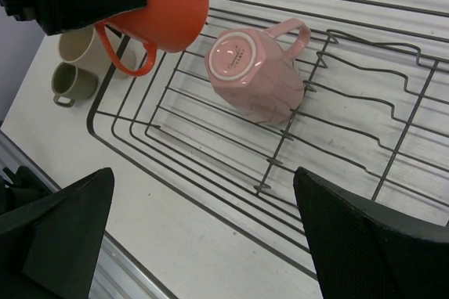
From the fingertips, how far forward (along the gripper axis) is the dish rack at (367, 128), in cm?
13.2 centimetres
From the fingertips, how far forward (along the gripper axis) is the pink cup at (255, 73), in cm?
12.6 centimetres
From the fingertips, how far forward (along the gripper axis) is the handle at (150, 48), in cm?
17.4 centimetres
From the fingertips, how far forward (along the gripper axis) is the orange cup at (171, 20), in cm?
17.2 centimetres
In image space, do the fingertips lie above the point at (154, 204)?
yes
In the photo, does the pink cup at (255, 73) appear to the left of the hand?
no
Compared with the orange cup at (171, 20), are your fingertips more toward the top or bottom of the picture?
bottom
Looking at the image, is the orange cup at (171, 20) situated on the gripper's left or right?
left
